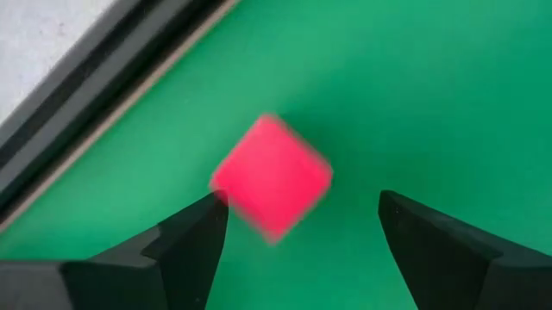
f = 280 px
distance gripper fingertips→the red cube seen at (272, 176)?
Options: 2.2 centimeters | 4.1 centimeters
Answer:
2.2 centimeters
